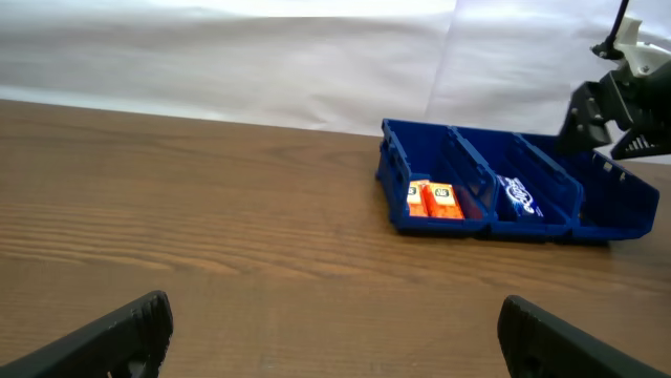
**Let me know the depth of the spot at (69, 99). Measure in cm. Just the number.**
58

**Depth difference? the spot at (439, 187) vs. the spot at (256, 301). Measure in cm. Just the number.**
12

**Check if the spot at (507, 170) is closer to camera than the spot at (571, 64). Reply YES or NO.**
YES

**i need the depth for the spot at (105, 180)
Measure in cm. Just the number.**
42

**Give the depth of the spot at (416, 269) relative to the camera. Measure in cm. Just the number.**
35

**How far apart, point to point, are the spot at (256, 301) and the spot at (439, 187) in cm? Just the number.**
25

